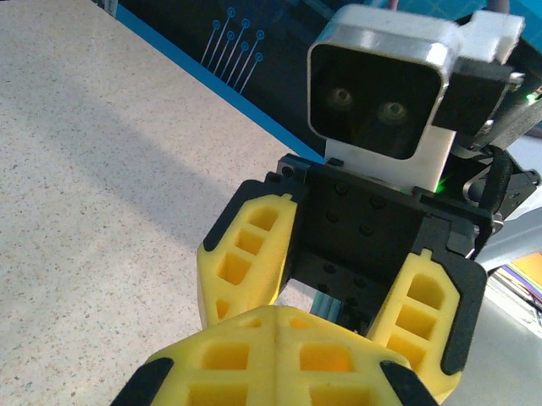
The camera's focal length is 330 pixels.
Q: From this vantage point, how far off is the point at (153, 73) (inches)? A rough figure will do.
A: Roughly 25 inches.
Q: Give the depth of the point at (234, 168) relative to the camera. [inches] A rough figure will do.
A: Roughly 23 inches.
Q: The point at (458, 97) vs the point at (254, 332), which is nearer the lens?
A: The point at (254, 332).
Q: Estimate the distance between the camera and the point at (118, 309). [inches] A rough figure will do.
A: Roughly 14 inches.
Q: What's the camera depth reading for the point at (149, 96) (inches)? A rough figure will do.
A: Roughly 23 inches.
Q: How far is it from the point at (118, 309) over to the point at (153, 73) (inches)? A rough figure will do.
A: Roughly 18 inches.
